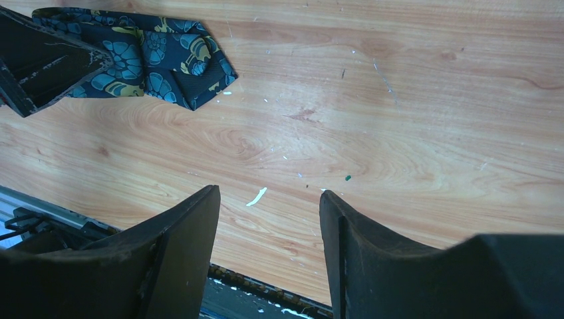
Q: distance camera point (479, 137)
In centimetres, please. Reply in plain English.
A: The z-distance from the camera to point (479, 137) is 20.3 centimetres.
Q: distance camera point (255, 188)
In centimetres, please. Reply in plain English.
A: The z-distance from the camera to point (255, 188) is 28.8 centimetres.
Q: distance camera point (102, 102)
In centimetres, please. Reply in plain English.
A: The z-distance from the camera to point (102, 102) is 32.2 centimetres.
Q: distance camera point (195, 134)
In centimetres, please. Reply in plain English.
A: The z-distance from the camera to point (195, 134) is 29.1 centimetres.
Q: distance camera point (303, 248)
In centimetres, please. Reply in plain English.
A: The z-distance from the camera to point (303, 248) is 29.3 centimetres.
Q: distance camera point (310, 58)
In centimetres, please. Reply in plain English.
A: The z-distance from the camera to point (310, 58) is 22.5 centimetres.
